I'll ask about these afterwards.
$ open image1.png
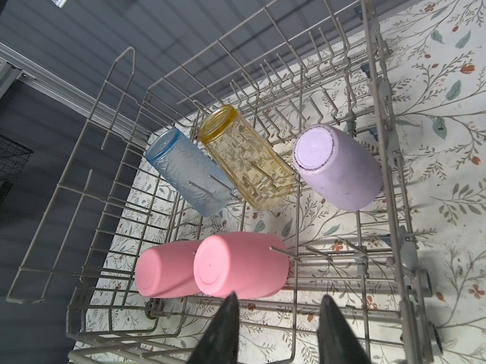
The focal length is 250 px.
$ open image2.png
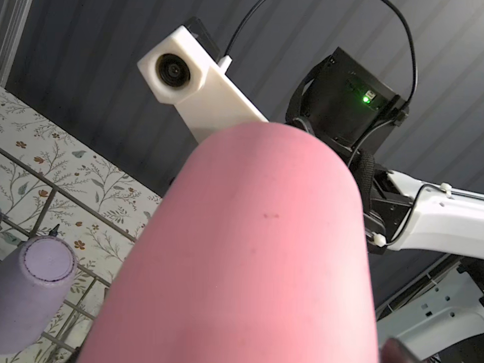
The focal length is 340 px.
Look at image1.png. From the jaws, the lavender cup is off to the right as seen in the photo.
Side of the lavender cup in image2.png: left.
